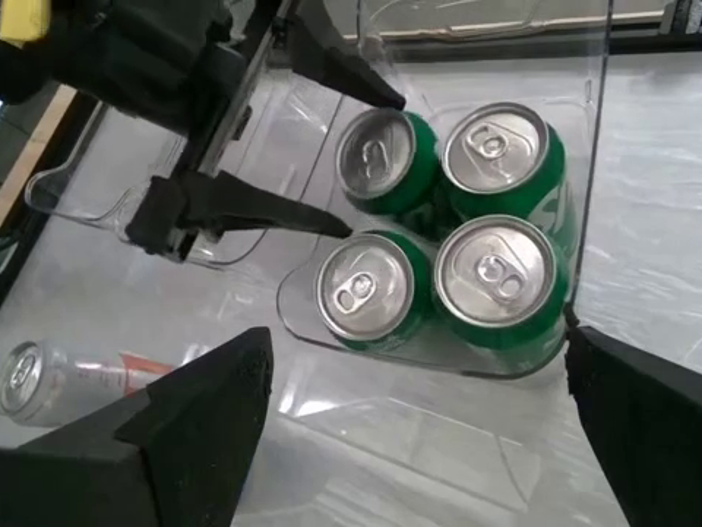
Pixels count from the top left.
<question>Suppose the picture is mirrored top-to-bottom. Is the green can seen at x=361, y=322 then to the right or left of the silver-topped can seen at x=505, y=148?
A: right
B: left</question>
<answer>B</answer>
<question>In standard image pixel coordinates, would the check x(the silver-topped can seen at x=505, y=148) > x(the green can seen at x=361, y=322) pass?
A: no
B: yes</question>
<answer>B</answer>
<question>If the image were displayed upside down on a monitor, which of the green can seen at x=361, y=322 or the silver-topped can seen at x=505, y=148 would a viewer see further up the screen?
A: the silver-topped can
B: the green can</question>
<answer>B</answer>
